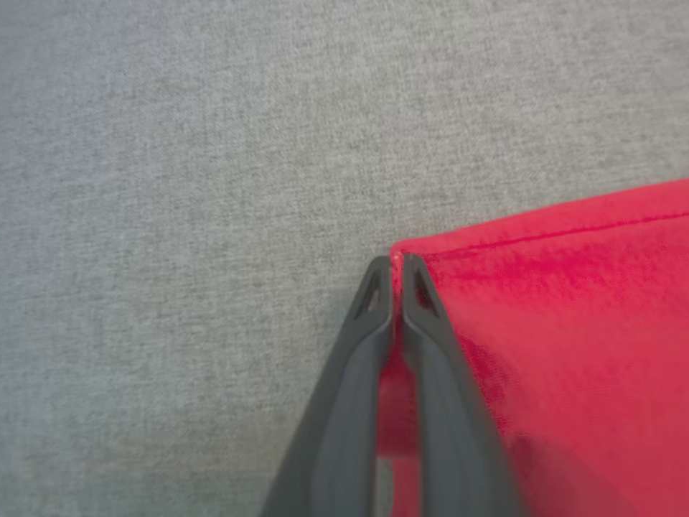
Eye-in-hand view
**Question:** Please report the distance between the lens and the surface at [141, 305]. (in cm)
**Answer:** 11.1 cm

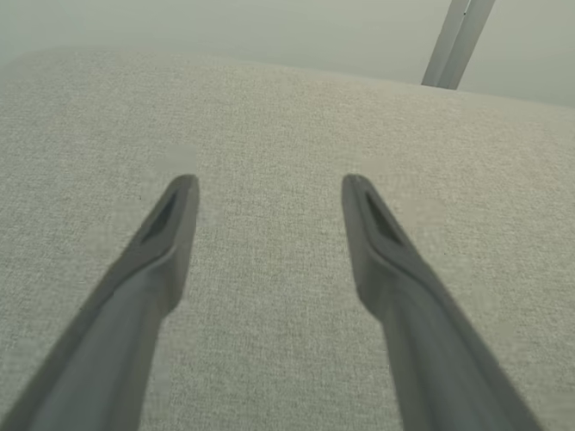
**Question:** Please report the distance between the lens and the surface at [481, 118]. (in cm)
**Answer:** 43.8 cm

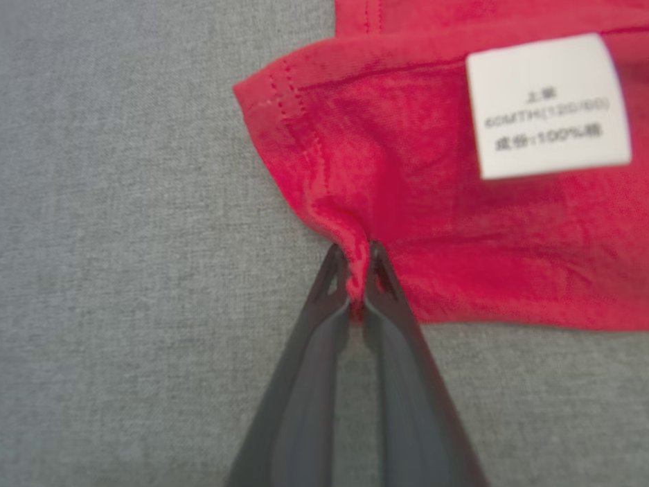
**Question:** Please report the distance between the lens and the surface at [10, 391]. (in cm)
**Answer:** 10.7 cm

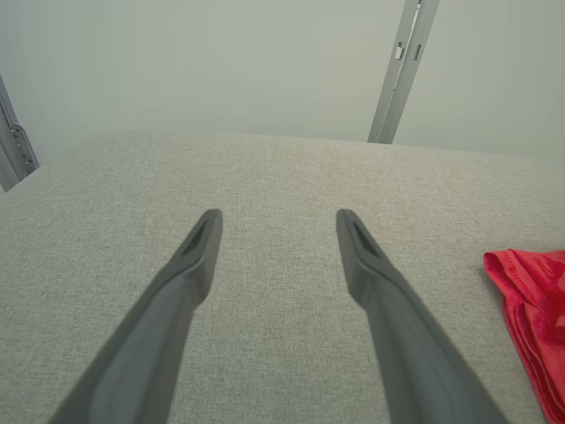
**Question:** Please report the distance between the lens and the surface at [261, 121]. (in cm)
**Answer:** 75.7 cm

